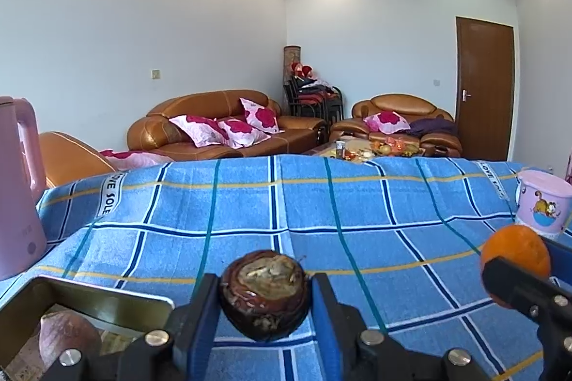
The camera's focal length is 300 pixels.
The dark brown wrinkled fruit measures 34 mm across.
Of the dark brown wrinkled fruit and the metal tin, the camera is closer to the dark brown wrinkled fruit.
From the look of it, the blue plaid cloth is 360 mm from the camera.
Between the metal tin at (104, 300) and the dark brown wrinkled fruit at (264, 296), the distance is 158 mm.
